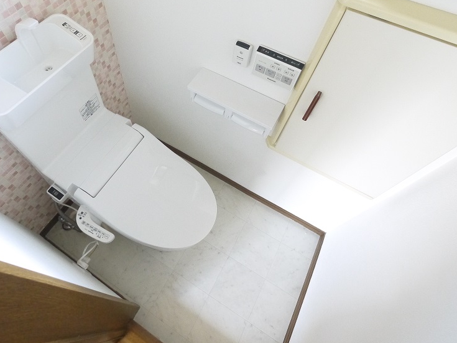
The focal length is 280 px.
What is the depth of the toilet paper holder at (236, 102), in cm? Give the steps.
Opposite edges: (190, 82), (276, 122)
Physical size ≈ 33.8 cm
Size in the image = √((276 - 190)² + (122 - 82)²) = 95 px
Distance = focal length · physical size / size in the image = 280 · 33.8 / 95 = 99.6 cm
